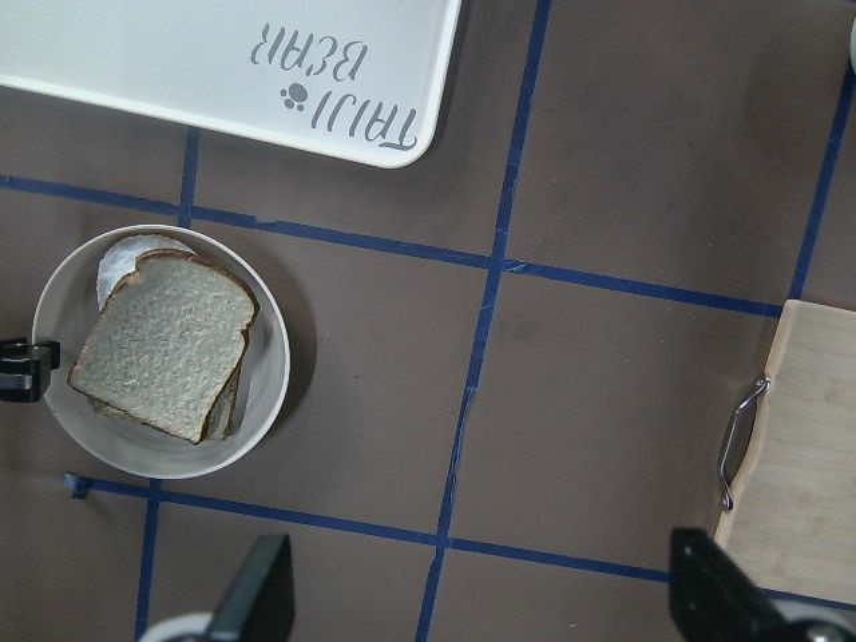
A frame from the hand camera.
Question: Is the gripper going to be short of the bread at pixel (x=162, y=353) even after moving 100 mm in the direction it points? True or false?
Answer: True

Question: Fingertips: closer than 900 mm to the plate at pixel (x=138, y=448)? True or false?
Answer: True

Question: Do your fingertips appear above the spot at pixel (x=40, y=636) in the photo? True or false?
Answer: True

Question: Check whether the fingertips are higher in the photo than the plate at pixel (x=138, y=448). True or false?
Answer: False

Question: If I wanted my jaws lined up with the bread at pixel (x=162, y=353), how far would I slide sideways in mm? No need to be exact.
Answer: Left 212 mm

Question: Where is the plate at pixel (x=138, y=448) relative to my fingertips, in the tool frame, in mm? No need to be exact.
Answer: Left 252 mm, down 78 mm and forward 341 mm

